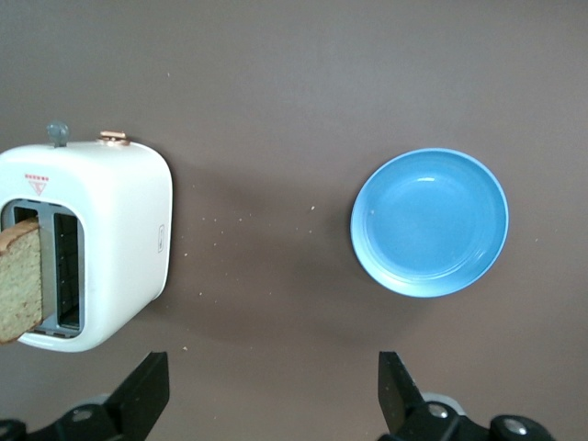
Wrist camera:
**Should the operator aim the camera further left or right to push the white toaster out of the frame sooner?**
Right

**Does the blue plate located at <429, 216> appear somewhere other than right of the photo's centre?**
No

